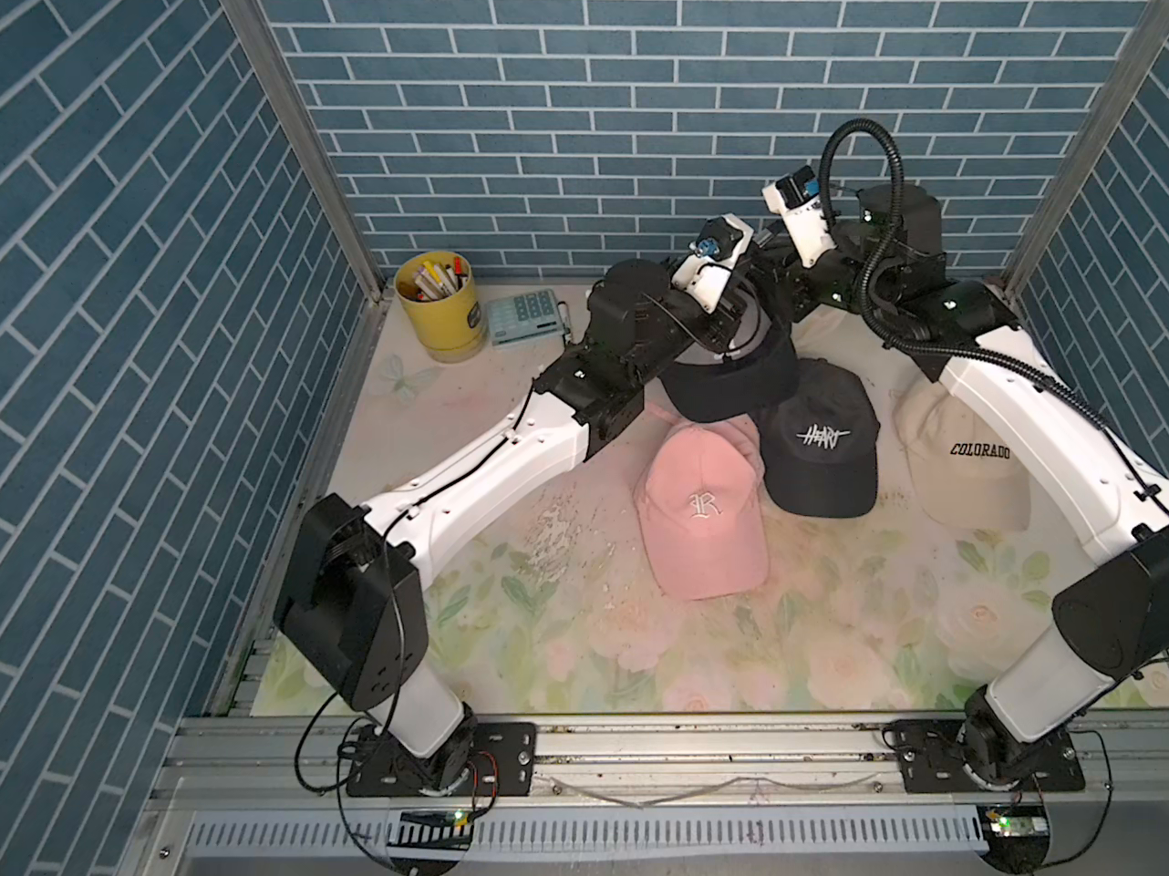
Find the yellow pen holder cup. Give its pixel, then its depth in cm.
(438, 291), 107.8 cm
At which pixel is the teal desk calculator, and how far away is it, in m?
(513, 319), 1.149 m
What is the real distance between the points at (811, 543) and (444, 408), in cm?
59.2
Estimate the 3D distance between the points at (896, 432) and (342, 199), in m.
0.96
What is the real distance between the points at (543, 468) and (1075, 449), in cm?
39.9
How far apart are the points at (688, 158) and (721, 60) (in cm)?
16.7
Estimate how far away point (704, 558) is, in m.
0.89
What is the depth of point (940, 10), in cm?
89.5
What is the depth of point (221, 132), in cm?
85.0
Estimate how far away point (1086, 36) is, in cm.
92.4
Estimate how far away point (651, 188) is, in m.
1.11
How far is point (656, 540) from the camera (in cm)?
90.1
